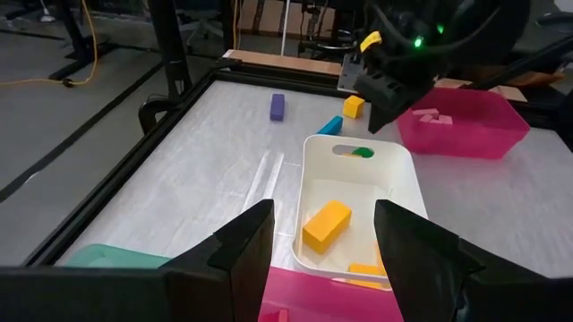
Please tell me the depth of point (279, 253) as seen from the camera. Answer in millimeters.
353 mm
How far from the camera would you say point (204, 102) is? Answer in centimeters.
60 cm
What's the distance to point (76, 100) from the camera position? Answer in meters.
2.12 m
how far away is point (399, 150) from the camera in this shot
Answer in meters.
0.38 m
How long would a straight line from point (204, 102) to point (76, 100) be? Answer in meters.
2.09 m
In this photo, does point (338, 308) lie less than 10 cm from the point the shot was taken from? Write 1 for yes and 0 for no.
0
